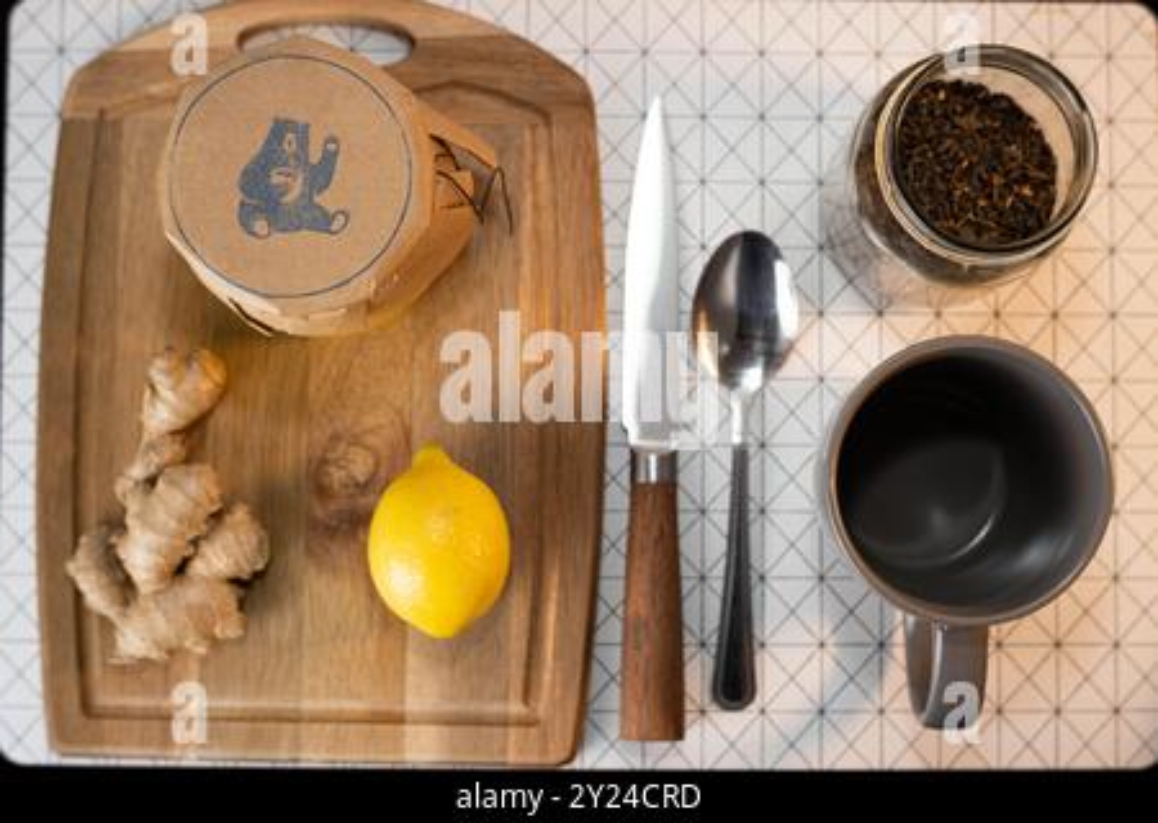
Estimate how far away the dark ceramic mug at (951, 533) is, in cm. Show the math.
Edges: (968, 336), (968, 727)
True span across the view ≈ 18.2 cm
Span in the image = 727 − 336 = 391 px
Focal length ≈ 1170 px
Depth = focal length × true span / span in the image = 1170 × 18.2 / 391 = 54.5 cm
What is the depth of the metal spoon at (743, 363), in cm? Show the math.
Edges: (743, 230), (743, 709)
True span across the view ≈ 24.4 cm
Span in the image = 709 − 230 = 479 px
Depth = focal length × true span / span in the image = 1170 × 24.4 / 479 = 59.6 cm
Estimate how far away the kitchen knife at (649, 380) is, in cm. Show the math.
Edges: (653, 100), (649, 739)
True span across the view ≈ 31.6 cm
Span in the image = √((653 − 649)² + (739 − 100)²) = 639 px
Depth = focal length × true span / span in the image = 1170 × 31.6 / 639 = 57.9 cm
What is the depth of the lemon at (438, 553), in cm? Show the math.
Edges: (435, 445), (435, 638)
True span across the view ≈ 8.8 cm
Span in the image = 638 − 445 = 193 px
Depth = focal length × true span / span in the image = 1170 × 8.8 / 193 = 53.3 cm
